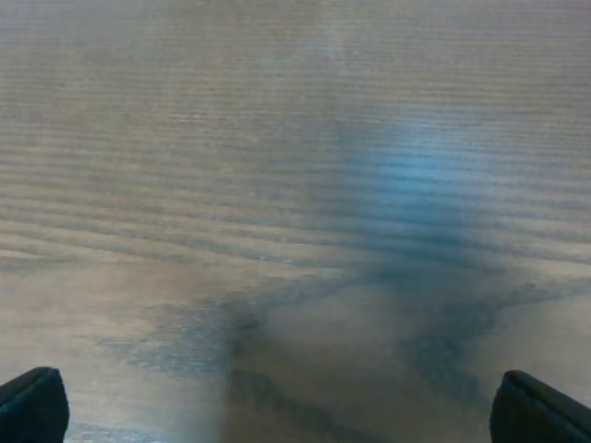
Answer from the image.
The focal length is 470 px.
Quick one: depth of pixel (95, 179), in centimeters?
22.5 cm
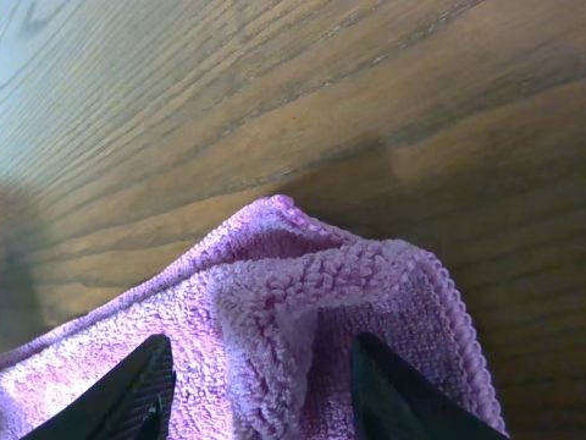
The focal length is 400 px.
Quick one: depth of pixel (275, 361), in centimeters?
10.3 cm
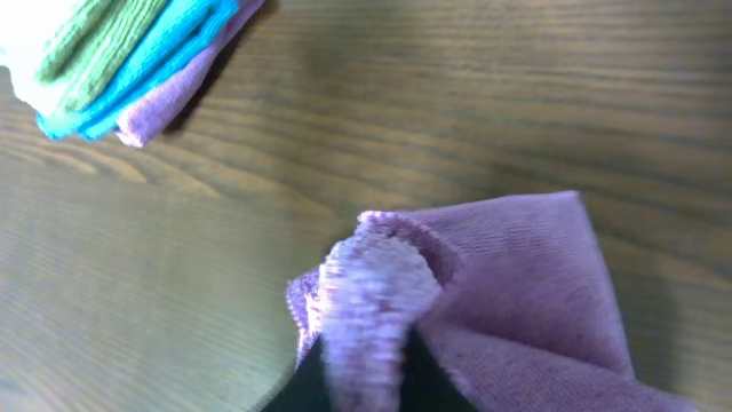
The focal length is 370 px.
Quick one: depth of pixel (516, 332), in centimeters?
15.2 cm
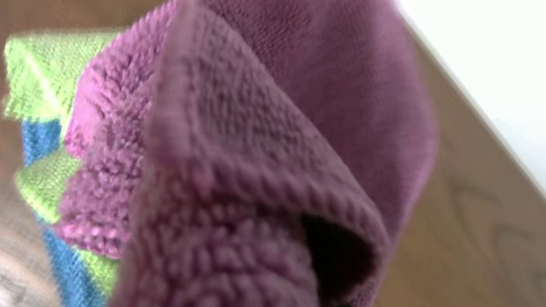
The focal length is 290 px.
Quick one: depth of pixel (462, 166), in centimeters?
30.9 cm
